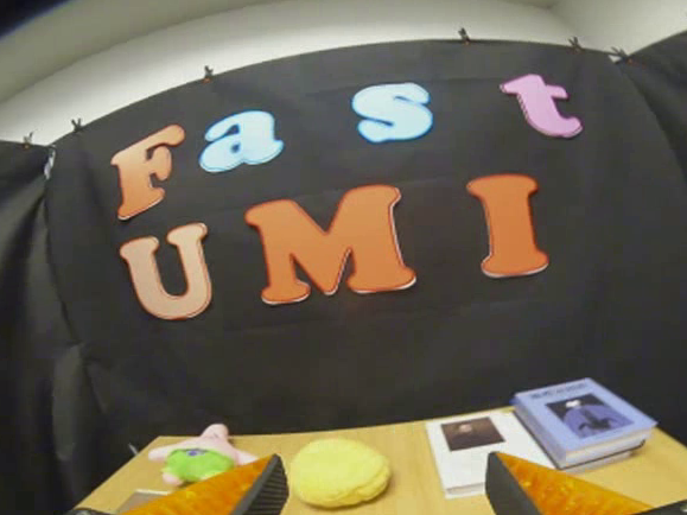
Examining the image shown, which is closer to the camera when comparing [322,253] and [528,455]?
[528,455]

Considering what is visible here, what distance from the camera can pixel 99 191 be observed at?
986mm

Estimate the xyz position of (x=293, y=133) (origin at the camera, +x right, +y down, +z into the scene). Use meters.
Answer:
(-0.124, -0.348, 0.899)

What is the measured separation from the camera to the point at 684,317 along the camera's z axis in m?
0.75

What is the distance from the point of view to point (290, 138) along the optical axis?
901 millimetres

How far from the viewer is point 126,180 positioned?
96.8 centimetres

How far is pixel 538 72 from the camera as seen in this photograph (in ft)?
2.71

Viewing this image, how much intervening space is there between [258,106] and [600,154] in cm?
86.1

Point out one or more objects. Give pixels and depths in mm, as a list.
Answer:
- yellow round plush (338, 474): 467 mm
- white booklet (475, 450): 580 mm

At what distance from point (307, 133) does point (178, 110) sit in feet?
1.31

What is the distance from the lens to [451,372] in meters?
0.84

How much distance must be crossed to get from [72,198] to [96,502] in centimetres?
93.1

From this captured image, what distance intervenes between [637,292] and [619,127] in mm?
508

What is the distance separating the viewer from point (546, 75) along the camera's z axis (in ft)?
2.70

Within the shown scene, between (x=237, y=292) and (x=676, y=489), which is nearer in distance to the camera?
(x=676, y=489)

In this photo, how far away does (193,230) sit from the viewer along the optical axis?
0.93 m

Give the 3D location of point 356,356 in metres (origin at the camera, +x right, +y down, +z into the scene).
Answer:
(0.028, 0.262, 0.872)

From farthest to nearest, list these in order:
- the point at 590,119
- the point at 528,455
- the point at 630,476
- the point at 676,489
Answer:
the point at 590,119, the point at 528,455, the point at 630,476, the point at 676,489
